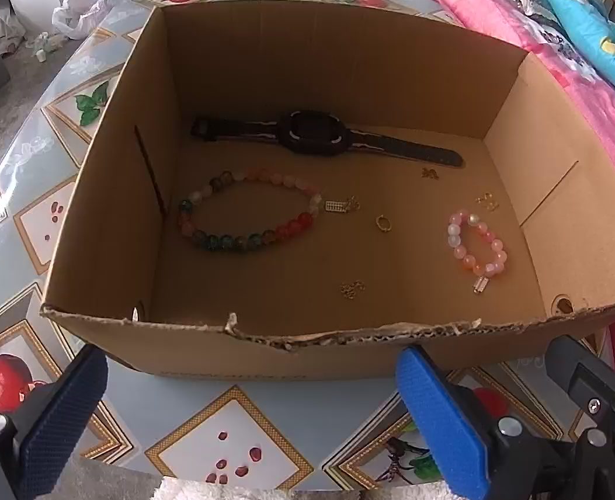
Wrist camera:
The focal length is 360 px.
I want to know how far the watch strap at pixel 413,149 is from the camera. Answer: 29.5 centimeters
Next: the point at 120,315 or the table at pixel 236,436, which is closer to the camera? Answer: The point at 120,315
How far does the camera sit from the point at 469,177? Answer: 29.3 centimeters
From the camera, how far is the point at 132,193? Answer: 16.7 centimeters
